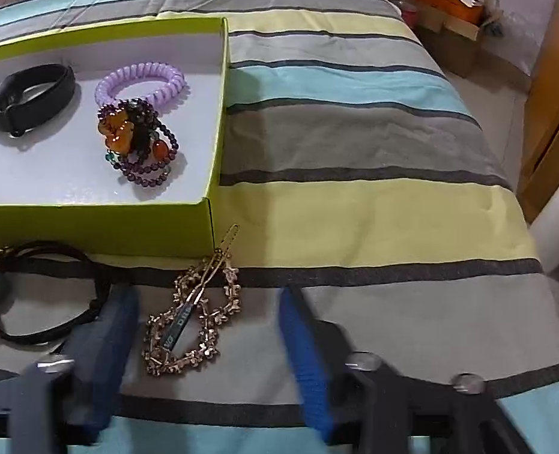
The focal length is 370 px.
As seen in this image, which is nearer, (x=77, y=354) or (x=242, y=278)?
(x=77, y=354)

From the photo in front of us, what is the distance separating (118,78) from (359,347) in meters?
0.199

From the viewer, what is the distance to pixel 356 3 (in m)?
0.312

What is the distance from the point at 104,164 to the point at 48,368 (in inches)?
4.73

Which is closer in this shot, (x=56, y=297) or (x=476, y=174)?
(x=56, y=297)

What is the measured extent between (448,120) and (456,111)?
0.015 metres

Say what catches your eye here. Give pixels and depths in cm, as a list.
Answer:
- gold hair clip (197, 325): 12.4 cm
- striped bedspread (329, 169): 17.1 cm

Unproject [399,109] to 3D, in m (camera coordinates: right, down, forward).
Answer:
(0.072, -0.066, 0.201)

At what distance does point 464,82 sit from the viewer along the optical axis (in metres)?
1.215

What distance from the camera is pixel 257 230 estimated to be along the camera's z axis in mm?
150

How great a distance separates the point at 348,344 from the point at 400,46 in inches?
9.76

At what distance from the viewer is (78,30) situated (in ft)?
0.637

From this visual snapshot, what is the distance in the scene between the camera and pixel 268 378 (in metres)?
0.115

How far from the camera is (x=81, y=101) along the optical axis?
19.2 centimetres

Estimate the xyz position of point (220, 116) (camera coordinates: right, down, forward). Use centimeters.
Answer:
(-2.2, -4.3, 13.8)

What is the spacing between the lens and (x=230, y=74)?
0.709 feet

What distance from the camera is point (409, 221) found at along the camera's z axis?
157mm
